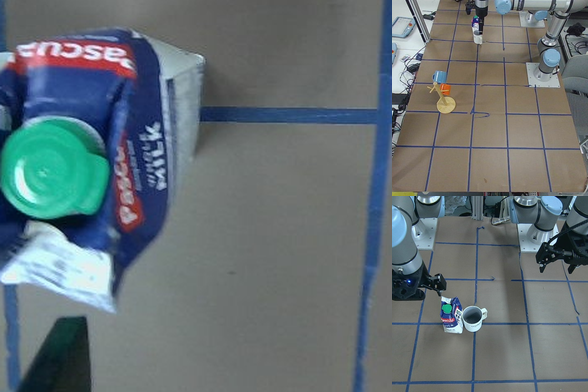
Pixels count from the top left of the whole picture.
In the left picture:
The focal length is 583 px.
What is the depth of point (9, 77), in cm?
19.1
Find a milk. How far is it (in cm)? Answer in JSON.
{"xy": [79, 165], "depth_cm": 17.8}
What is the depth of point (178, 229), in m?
0.388
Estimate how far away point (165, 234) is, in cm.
38.9
